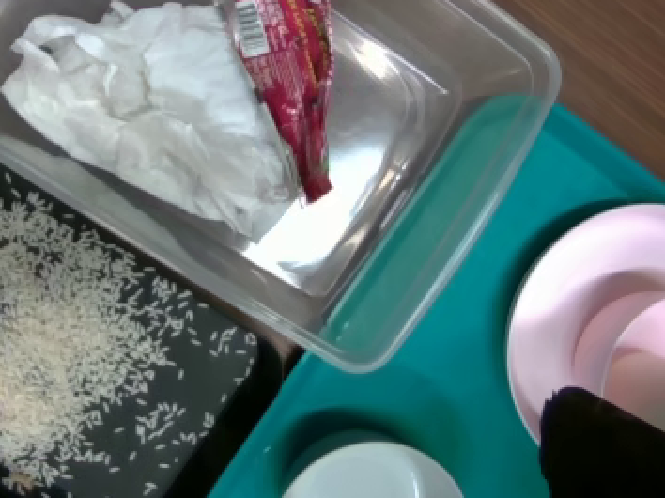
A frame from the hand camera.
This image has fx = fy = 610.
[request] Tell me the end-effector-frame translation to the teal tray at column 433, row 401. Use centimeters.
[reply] right by 11.8 centimeters, down by 22.6 centimeters, forward by 23.1 centimeters
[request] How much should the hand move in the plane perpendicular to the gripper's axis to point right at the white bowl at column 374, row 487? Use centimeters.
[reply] right by 7.8 centimeters, down by 27.3 centimeters
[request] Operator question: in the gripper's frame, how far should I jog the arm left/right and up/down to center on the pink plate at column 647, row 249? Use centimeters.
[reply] right by 25.9 centimeters, down by 13.5 centimeters
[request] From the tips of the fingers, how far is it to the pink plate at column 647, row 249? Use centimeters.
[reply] around 40.1 centimeters
